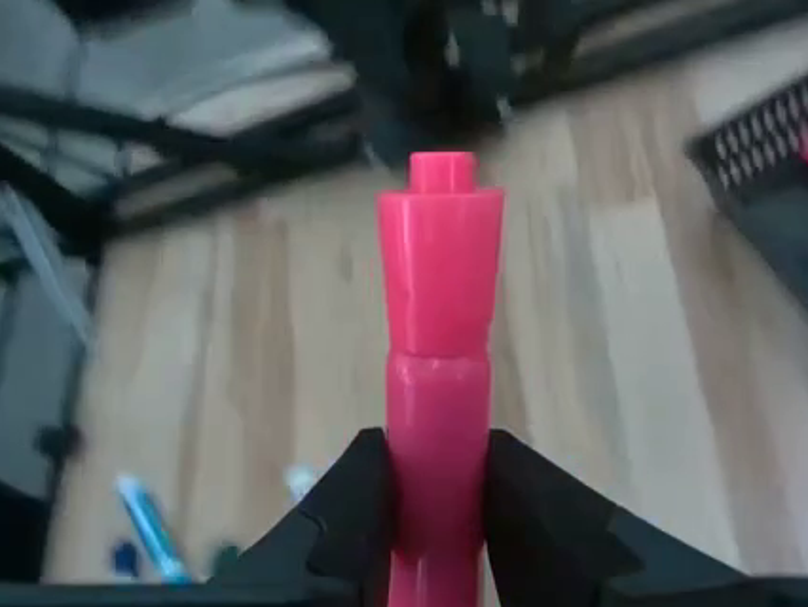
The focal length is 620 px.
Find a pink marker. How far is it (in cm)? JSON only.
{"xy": [439, 361], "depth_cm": 8.7}
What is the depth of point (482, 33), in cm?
45.2
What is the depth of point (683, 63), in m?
0.41
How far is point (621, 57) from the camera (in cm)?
42.1
